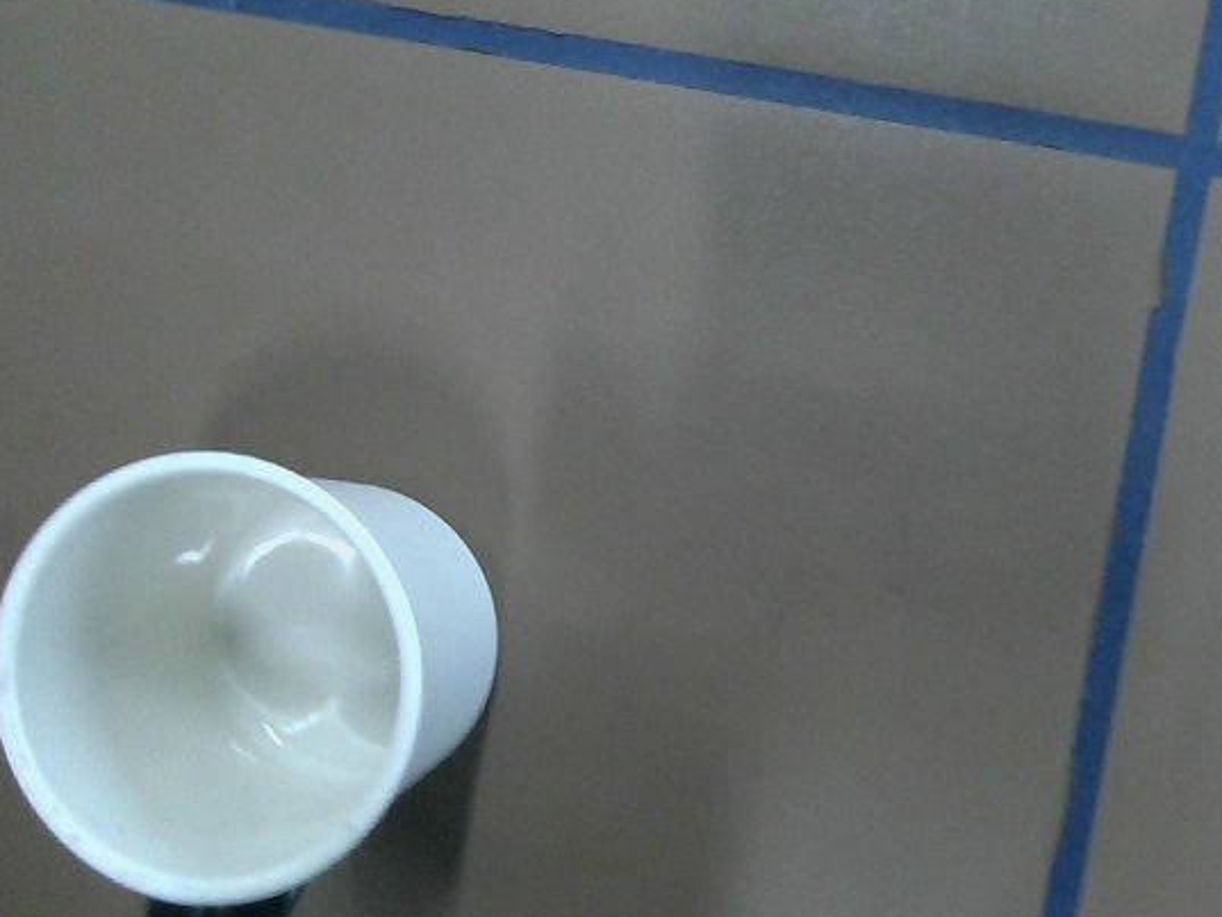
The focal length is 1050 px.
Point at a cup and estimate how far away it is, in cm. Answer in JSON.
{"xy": [242, 645], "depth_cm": 30.7}
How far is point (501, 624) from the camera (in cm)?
31.2
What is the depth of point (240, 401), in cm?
31.6
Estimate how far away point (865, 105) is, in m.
0.305
